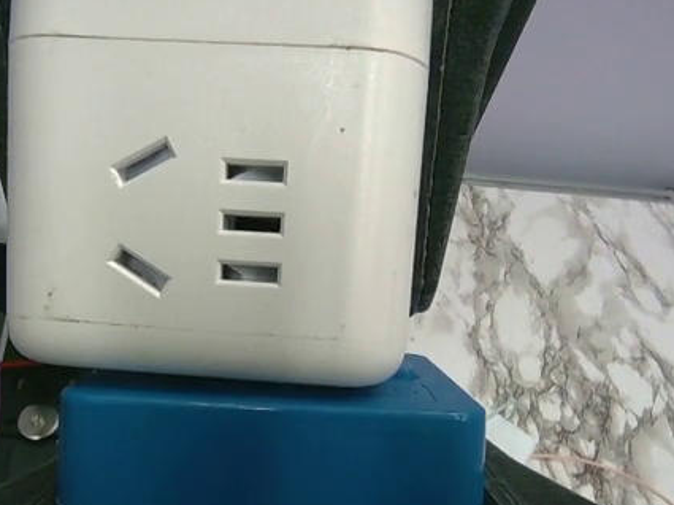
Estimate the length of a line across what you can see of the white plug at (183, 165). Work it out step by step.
True span ≈ 5.5 cm
Edge pixels: (10, 161), (419, 172)
Span in the image = √((419 − 10)² + (172 − 161)²) = 409 px
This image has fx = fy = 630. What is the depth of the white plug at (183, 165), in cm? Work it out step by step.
Depth = focal length × true span ÷ span in the image = 630 × 5.5 ÷ 409 = 8.5 cm
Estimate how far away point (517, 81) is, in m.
0.69
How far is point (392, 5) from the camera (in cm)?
7.8
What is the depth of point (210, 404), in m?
0.08
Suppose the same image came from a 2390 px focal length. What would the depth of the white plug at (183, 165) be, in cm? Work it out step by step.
Depth = focal length × true span ÷ span in the image = 2390 × 5.5 ÷ 409 = 32.1 cm
